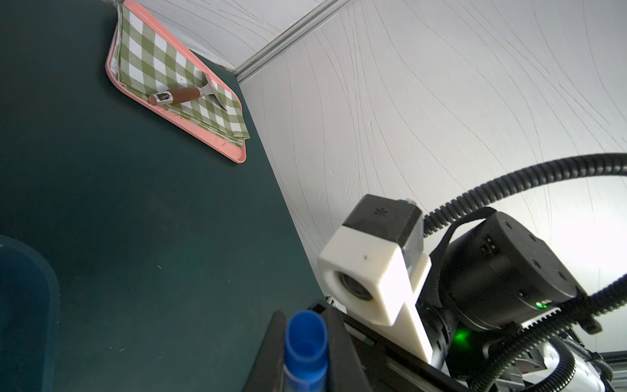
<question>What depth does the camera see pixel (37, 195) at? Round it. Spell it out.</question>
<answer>twenty-three centimetres</answer>
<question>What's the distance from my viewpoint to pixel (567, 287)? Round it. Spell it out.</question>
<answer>sixteen centimetres</answer>
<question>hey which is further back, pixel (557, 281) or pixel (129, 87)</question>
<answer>pixel (129, 87)</answer>
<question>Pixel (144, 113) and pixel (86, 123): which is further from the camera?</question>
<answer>pixel (144, 113)</answer>
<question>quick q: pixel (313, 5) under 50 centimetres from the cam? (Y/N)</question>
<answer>N</answer>
